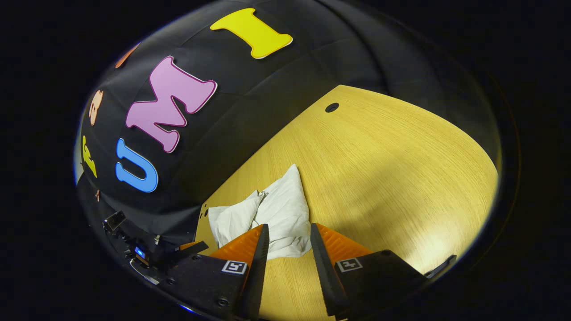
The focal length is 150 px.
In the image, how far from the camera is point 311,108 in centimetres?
56.7

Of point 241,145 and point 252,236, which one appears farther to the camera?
point 241,145

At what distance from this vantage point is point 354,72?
485mm

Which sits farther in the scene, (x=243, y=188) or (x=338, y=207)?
(x=243, y=188)

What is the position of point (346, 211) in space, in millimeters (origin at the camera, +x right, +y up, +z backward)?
(103, -92, -218)

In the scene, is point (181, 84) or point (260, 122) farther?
point (260, 122)

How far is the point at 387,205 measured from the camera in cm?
17.2

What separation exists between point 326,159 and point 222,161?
0.485m

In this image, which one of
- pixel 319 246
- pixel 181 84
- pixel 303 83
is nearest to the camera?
pixel 319 246

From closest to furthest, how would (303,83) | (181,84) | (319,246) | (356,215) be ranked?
1. (319,246)
2. (356,215)
3. (181,84)
4. (303,83)

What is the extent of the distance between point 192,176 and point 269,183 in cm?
44.3

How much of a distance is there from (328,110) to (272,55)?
33.1 cm

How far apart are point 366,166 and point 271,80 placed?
48.0cm

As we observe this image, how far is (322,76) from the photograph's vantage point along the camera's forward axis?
514mm

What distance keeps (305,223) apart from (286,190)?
100 millimetres

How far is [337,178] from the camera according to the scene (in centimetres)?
27.6

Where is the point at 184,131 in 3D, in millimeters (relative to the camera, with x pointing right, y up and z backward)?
(-410, 147, -452)

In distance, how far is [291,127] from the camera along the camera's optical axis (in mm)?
569

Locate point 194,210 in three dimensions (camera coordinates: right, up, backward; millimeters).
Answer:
(-596, -339, -740)

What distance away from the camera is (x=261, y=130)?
1.948 ft

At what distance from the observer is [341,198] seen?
0.793 ft

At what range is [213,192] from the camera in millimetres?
723

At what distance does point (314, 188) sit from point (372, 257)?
0.241 metres
